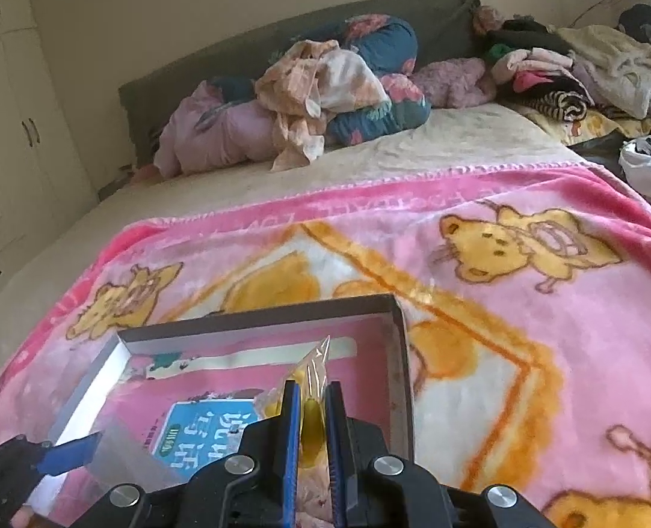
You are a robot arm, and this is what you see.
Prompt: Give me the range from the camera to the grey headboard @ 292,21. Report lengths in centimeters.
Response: 171.8 centimeters, roughly.

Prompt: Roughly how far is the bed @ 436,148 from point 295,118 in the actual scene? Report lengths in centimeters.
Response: They're about 45.0 centimeters apart.

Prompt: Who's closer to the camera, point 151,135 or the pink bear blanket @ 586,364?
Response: The pink bear blanket @ 586,364, I think.

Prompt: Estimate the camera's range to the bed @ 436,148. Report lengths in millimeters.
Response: 859 millimeters.

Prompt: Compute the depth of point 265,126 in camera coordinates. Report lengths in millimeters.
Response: Its depth is about 1129 millimeters.

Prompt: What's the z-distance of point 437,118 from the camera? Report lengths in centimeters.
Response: Roughly 118.6 centimeters.

